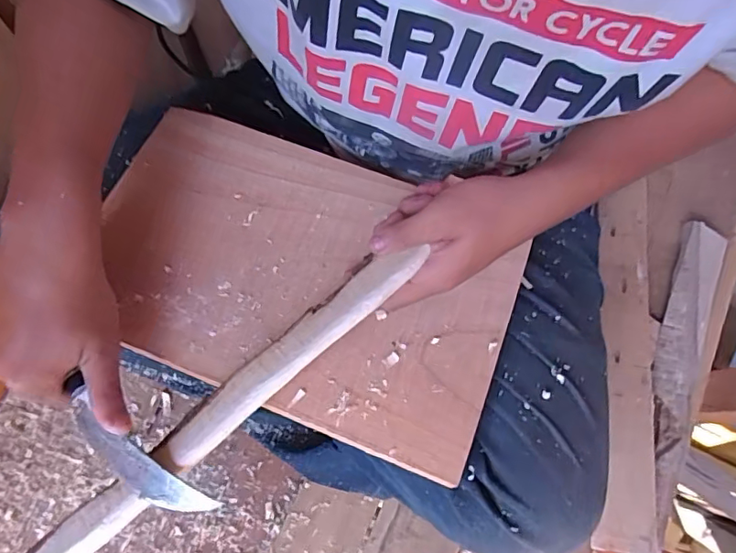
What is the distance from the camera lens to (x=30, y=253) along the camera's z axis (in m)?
0.317

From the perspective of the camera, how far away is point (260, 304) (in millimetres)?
392

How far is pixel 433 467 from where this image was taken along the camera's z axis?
346mm

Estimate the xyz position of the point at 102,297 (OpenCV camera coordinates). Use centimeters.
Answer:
(-16.9, 1.3, 33.7)

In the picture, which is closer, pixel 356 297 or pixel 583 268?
pixel 356 297

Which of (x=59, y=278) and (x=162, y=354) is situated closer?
(x=59, y=278)

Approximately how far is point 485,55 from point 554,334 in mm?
218

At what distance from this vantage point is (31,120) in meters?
0.320

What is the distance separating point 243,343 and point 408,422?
5.07 inches

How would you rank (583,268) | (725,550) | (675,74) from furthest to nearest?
(725,550) > (583,268) > (675,74)

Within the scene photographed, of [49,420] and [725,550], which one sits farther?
[725,550]

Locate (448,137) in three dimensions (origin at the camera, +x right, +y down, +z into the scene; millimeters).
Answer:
(57, -99, 378)

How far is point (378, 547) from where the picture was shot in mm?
548

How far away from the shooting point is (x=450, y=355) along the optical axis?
0.379 metres

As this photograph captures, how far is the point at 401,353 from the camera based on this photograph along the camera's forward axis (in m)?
0.378

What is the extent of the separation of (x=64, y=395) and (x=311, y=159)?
9.84 inches

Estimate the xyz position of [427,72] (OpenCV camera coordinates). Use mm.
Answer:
(37, -129, 335)

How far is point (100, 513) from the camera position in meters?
0.323

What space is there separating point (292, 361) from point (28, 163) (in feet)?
0.652

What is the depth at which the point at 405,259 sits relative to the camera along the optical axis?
0.356 m

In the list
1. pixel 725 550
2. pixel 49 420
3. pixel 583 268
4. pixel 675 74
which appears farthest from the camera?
pixel 725 550

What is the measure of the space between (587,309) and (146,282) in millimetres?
356

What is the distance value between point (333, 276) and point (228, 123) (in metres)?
0.169
